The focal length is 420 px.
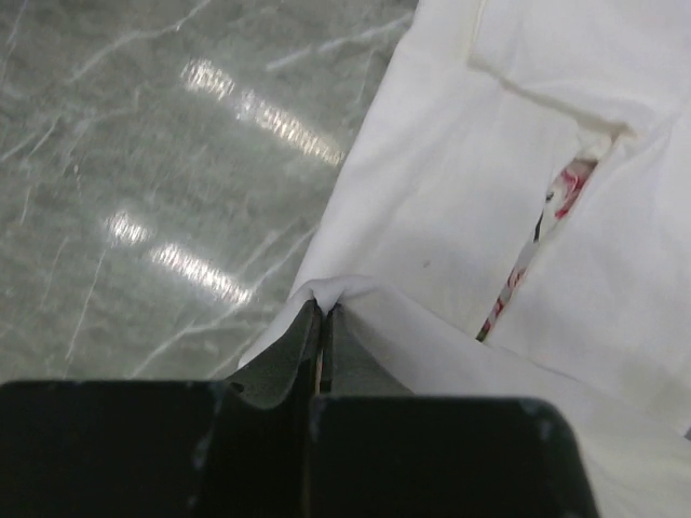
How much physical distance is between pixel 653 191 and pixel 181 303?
272 millimetres

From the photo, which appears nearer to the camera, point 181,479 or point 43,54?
point 181,479

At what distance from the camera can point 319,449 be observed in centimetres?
3.1

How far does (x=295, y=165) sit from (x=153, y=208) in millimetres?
81

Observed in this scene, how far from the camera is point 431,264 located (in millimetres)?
234

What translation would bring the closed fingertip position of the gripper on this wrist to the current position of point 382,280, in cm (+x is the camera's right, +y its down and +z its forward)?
(2.7, -0.8, 8.3)

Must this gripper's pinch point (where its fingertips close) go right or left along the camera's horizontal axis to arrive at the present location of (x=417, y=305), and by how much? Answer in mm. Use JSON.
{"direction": "right", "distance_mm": 47}

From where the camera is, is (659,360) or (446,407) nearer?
(446,407)

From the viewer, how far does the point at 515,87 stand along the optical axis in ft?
0.737

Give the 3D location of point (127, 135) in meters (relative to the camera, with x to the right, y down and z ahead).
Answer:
(-0.115, -0.067, 0.223)

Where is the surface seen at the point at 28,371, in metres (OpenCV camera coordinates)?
(-0.182, 0.063, 0.240)

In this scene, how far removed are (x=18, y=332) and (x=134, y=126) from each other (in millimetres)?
135

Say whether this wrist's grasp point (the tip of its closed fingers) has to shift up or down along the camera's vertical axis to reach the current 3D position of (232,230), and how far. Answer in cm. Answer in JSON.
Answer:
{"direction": "up", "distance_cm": 3.5}

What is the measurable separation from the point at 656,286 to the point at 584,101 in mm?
113

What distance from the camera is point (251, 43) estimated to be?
0.714 feet

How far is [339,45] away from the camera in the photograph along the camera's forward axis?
21.9 cm

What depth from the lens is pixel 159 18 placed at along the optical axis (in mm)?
214

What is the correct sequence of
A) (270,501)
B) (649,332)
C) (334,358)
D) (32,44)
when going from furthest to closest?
(649,332) > (32,44) > (334,358) > (270,501)

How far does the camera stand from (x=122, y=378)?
0.795 ft

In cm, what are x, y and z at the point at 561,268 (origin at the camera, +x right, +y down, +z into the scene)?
(12.2, 0.4, 23.5)

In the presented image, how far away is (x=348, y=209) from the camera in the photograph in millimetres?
228

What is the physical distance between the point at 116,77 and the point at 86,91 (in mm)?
17

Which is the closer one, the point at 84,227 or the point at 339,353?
the point at 339,353

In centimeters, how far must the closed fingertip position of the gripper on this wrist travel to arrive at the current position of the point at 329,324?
2.8

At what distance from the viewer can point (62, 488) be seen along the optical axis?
0.029m

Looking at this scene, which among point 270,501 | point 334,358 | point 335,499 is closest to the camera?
point 335,499
